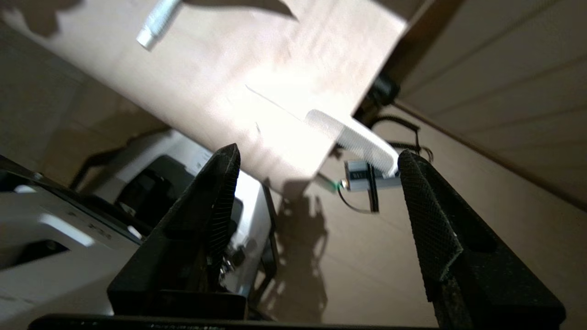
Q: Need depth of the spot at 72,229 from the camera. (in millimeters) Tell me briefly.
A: The spot at 72,229 is at a depth of 322 millimeters.
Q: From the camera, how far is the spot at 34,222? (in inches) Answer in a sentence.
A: The spot at 34,222 appears at a camera distance of 12.1 inches.
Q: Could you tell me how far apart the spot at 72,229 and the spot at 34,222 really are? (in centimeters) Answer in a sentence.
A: A straight line from the spot at 72,229 to the spot at 34,222 would be 3.5 centimeters long.
